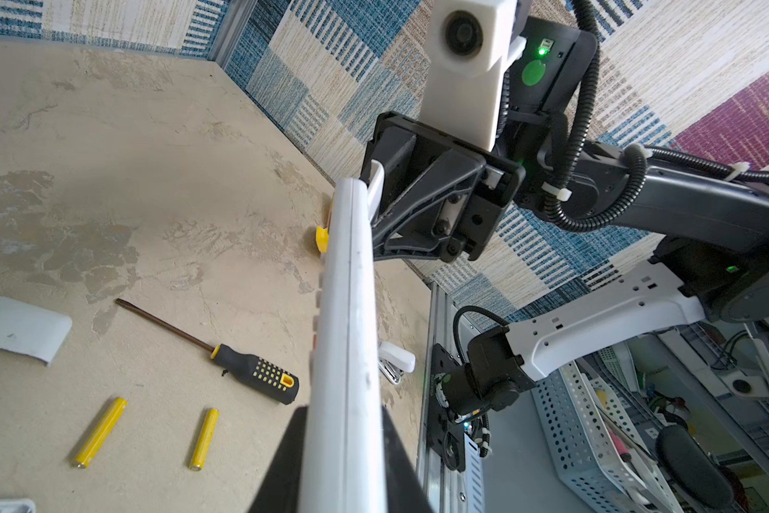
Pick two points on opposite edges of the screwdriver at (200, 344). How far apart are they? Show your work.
Physical size ≈ 18.8 cm
Opposite edges: (116, 303), (297, 392)
Size in pixels = √((297 - 116)² + (392 - 303)²) = 202 px
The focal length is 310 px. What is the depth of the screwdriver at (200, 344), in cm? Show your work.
Distance = focal length × physical size / size in pixels = 310 × 18.8 / 202 = 28.9 cm
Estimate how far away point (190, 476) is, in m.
0.250
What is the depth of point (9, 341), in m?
0.217
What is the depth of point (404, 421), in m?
0.436
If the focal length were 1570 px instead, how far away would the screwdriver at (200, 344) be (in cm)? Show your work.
Distance = focal length × physical size / size in pixels = 1570 × 18.8 / 202 = 146.1 cm
